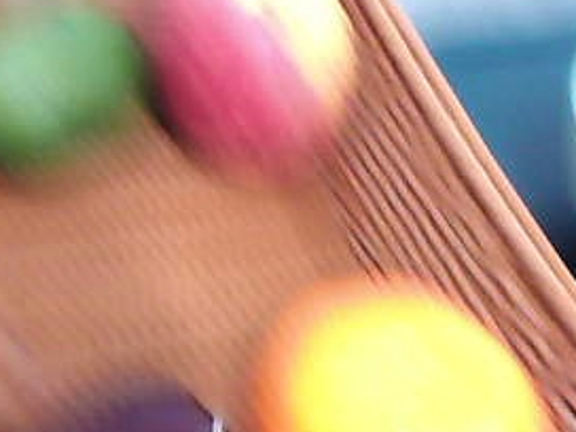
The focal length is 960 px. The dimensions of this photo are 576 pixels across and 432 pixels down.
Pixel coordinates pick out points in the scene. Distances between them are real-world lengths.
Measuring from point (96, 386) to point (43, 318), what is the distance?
3.3 centimetres

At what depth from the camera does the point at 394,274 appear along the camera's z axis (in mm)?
343

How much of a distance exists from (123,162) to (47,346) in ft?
0.293

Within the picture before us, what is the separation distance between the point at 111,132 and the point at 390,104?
10.3cm

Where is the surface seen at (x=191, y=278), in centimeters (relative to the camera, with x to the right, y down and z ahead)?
(-3.4, 2.2, 34.2)

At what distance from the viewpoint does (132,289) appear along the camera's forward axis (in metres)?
0.335

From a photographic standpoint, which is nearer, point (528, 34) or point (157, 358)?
point (157, 358)

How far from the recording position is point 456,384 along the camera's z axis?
253mm

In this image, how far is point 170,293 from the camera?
0.336 meters

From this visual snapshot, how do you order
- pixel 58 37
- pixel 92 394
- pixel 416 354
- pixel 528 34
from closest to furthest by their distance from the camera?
pixel 416 354 → pixel 92 394 → pixel 58 37 → pixel 528 34

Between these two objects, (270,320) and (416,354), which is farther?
(270,320)

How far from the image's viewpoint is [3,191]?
352 millimetres

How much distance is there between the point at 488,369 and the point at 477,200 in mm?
76

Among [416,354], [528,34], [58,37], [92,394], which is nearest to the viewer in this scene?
[416,354]

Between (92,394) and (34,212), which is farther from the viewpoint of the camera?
(34,212)

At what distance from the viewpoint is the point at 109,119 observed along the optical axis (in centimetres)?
34.2

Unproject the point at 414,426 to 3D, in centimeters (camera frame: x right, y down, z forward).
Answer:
(3.2, 5.3, 24.4)

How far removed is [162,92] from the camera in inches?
13.97

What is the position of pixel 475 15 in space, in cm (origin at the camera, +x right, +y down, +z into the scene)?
(9.5, -10.2, 50.0)

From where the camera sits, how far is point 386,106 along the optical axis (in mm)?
362

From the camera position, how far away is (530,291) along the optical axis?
298 mm

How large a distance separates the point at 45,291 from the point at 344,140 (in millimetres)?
130
